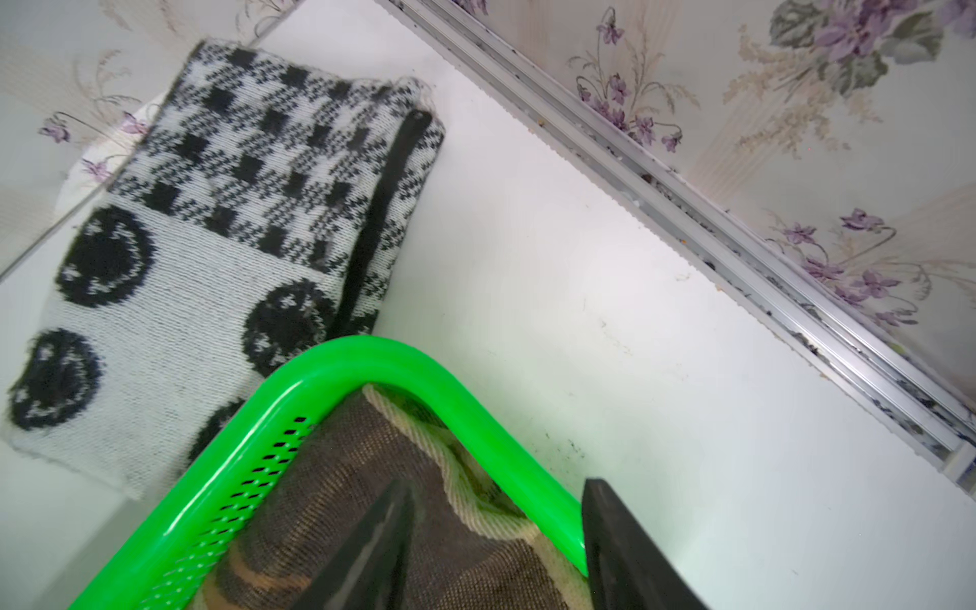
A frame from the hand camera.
What forward distance along the gripper's axis separates the fingertips from the green basket at (x=154, y=575)?
2.0 cm.

What's the left-right separation from the fingertips to the green basket at (x=154, y=575)?
14.8 cm left.

Teleop question: on the wrist feed, do I drive up or down to aim at the green basket at (x=154, y=575)?
Down.

